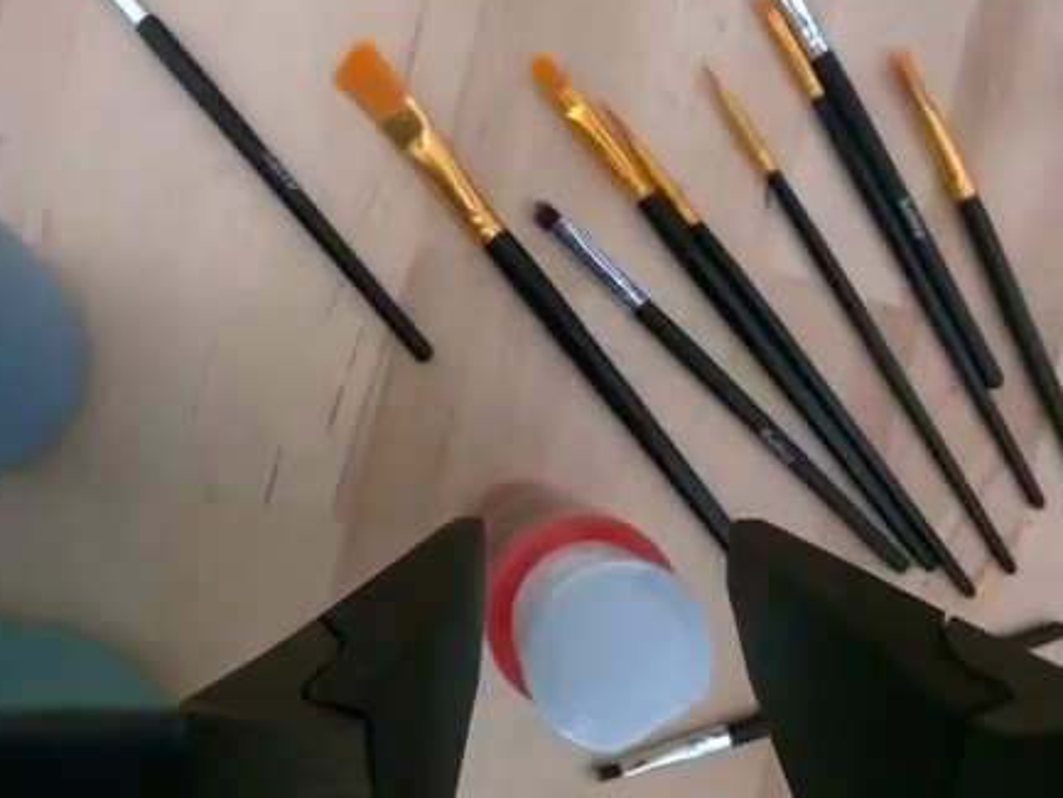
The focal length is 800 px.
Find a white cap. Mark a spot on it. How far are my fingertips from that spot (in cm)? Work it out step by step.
Where the fingertips would meet: at (612, 560), depth ≈ 11.0 cm
White cap: at (607, 615), depth ≈ 10.8 cm
Ahead = object depth - fingertip depth = 10.8 - 11.0 = -0.2 cm
Right of the fingertips ≈ -0.1 cm
Down from the fingertips ≈ 0.7 cm
Straight-line distance = √(ahead² + right² + down²) = √((-0.2)² + (-0.1)² + 0.7²) = 0.7 cm
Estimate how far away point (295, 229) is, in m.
0.20
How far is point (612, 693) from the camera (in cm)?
10.9
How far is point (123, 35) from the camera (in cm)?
19.1
